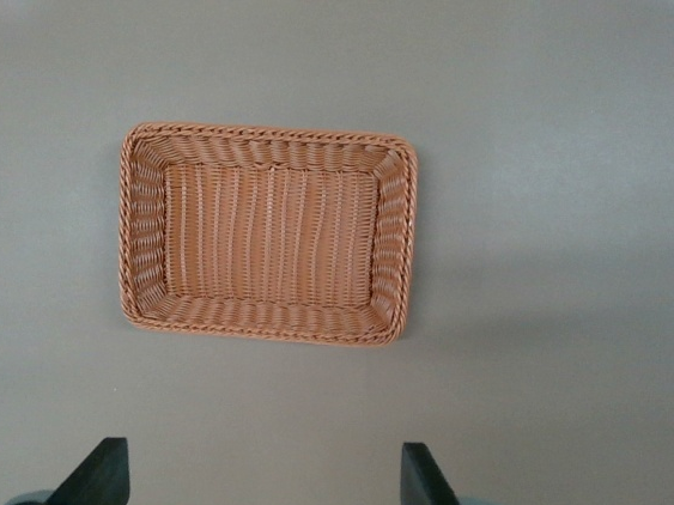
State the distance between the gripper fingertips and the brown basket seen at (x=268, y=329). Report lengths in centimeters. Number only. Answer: 40
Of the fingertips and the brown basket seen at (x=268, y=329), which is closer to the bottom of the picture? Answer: the fingertips
